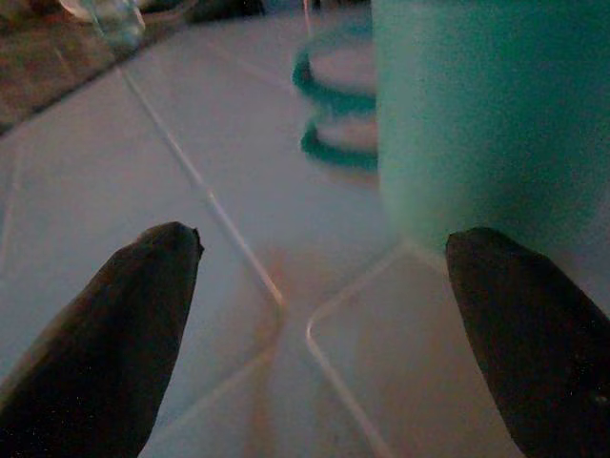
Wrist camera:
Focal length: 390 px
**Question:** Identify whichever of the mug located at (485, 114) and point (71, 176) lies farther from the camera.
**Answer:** point (71, 176)

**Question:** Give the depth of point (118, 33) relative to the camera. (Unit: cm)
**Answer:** 55.2 centimeters

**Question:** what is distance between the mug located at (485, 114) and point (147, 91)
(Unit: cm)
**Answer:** 35.3 centimeters

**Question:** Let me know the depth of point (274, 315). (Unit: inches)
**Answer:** 5.4 inches

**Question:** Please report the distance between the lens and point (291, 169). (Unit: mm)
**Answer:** 209 millimeters

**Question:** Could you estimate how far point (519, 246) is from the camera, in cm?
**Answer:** 8.3 centimeters

